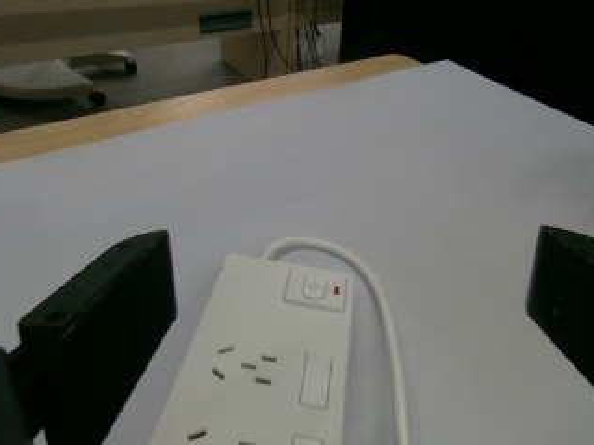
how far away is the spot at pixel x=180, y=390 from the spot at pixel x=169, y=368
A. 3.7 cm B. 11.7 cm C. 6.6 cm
A. 3.7 cm

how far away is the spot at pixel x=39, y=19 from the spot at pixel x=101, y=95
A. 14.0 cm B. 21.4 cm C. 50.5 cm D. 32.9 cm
C. 50.5 cm

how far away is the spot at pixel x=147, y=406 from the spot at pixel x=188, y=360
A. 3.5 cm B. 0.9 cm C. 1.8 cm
A. 3.5 cm

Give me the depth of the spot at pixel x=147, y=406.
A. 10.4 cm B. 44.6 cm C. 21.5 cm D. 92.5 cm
C. 21.5 cm

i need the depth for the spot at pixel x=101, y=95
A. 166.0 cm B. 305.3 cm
A. 166.0 cm

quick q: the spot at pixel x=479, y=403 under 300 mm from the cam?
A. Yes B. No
A. Yes

